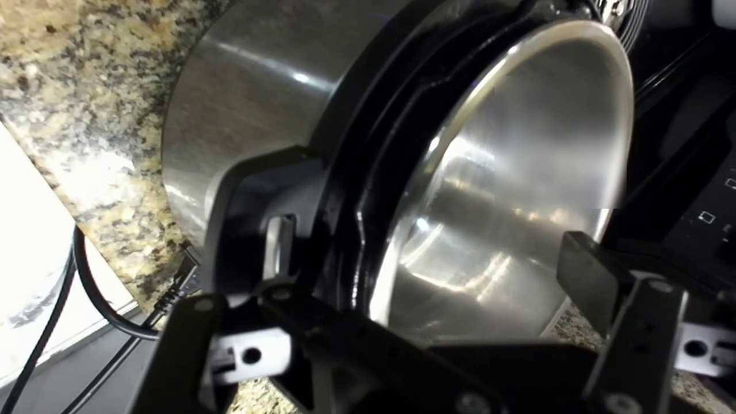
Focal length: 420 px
How far away does the spot at (294, 163) sit from the point where this was shot?
=> 13.0 centimeters
I want to know how far the spot at (570, 341) is from the camera.
=> 47.6 centimeters
Camera-to-spot at (536, 102) range?
=> 25.8 centimeters
What is the distance between the camera and the spot at (158, 273)?
=> 30.9 centimeters
how far away is the spot at (87, 119) from the camera in this shot
=> 24.7 centimeters
Estimate depth: the spot at (191, 104).
=> 23.3 centimeters
What's the z-distance of the spot at (331, 345) from the camera?
=> 9.0 centimeters
Roughly how far is the spot at (570, 341) from the spot at (294, 163) in the actual scene?
=> 45.6 centimeters
